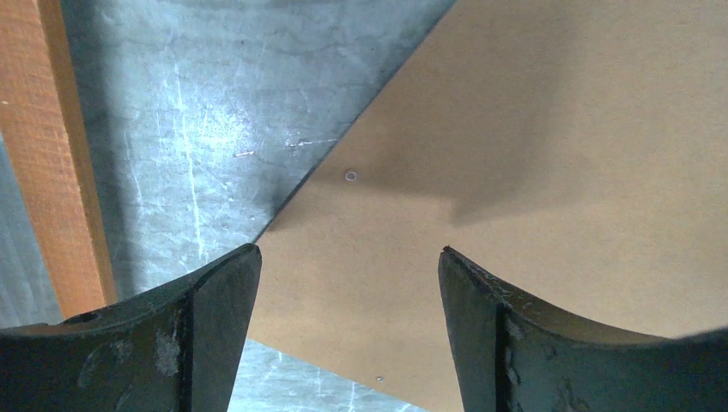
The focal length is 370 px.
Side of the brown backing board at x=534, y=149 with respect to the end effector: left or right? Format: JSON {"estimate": "right"}
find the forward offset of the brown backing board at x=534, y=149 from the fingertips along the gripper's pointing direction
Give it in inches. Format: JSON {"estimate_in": 1.1}
